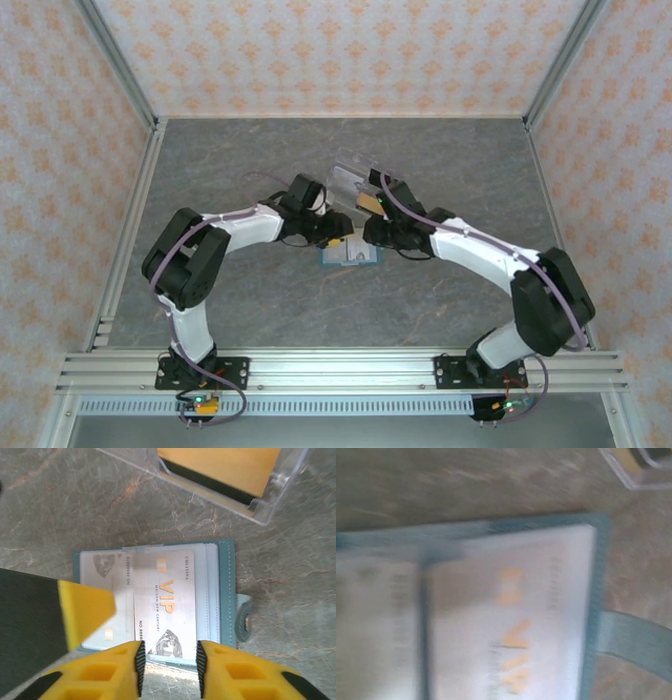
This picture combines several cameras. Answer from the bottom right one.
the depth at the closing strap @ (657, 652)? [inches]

roughly 6.2 inches

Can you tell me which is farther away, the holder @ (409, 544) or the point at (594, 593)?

the point at (594, 593)

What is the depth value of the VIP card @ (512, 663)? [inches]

roughly 5.3 inches

